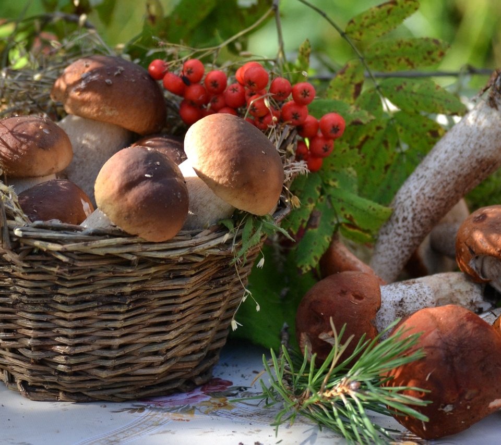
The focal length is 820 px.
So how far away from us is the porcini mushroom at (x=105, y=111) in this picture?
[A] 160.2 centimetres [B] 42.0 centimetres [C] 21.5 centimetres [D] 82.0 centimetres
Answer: [B] 42.0 centimetres
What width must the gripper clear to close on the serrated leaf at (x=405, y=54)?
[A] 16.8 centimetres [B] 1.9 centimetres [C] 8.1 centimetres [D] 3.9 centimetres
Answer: [B] 1.9 centimetres
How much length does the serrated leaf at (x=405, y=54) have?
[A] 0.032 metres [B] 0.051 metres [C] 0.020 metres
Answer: [B] 0.051 metres
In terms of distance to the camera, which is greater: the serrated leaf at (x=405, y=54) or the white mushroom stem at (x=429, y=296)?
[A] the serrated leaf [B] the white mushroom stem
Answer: [A] the serrated leaf
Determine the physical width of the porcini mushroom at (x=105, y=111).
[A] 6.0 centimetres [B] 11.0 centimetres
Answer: [A] 6.0 centimetres
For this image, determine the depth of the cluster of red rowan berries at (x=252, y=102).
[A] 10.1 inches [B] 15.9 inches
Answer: [B] 15.9 inches
